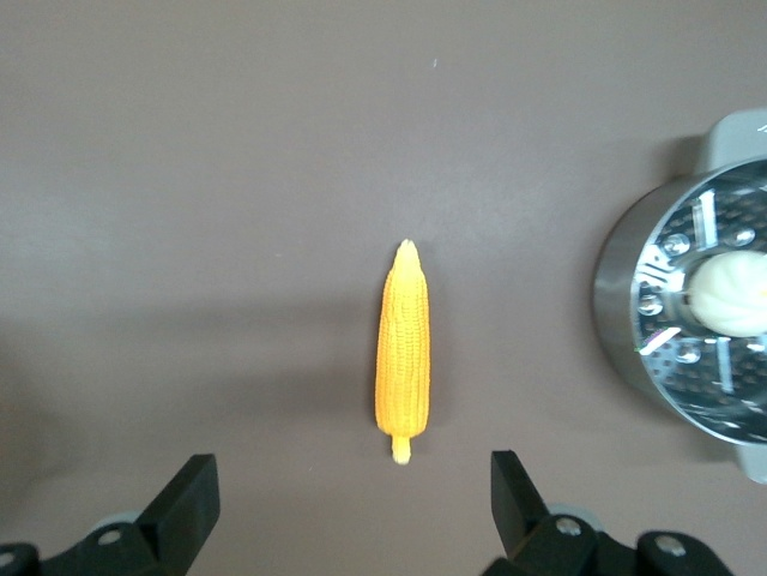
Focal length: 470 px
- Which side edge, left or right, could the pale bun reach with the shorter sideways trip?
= right
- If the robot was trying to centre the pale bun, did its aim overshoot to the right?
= no
